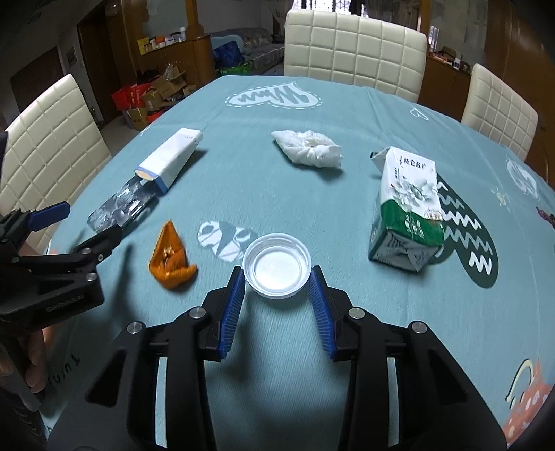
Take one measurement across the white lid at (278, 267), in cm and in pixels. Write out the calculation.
True size: about 4.1 cm
Endpoints: (263, 235), (291, 295)
Apparent size = sqrt((291 - 263)^2 + (295 - 235)^2) = 66 px
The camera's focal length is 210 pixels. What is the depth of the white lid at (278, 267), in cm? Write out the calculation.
Distance = focal length * true size / apparent size = 210 * 4.1 / 66 = 13.0 cm
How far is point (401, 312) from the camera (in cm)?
12.1
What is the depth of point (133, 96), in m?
1.62
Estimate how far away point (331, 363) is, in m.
0.11
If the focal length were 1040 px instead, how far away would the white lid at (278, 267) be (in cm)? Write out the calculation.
Distance = focal length * true size / apparent size = 1040 * 4.1 / 66 = 64.6 cm
